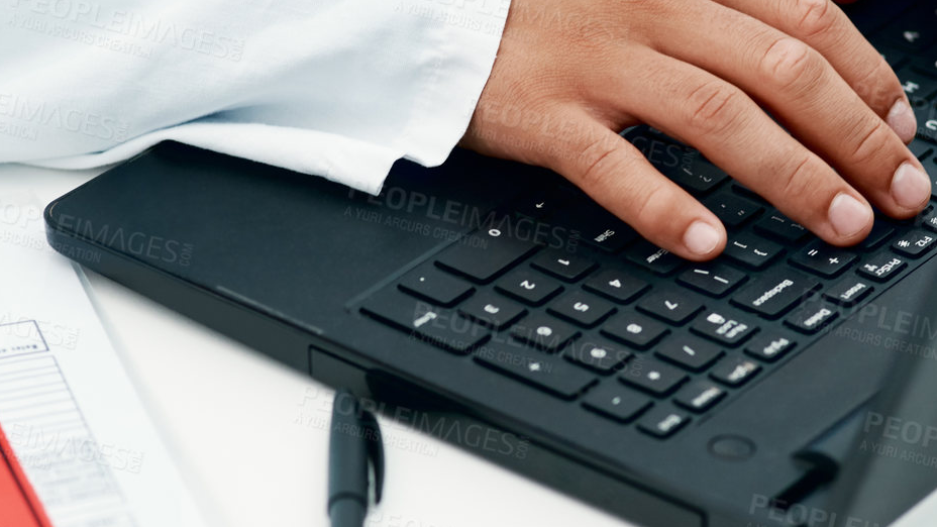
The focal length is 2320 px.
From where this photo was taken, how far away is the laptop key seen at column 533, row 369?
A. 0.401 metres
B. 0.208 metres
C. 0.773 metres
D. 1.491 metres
C
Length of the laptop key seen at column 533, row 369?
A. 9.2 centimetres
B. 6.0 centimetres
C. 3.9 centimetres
C
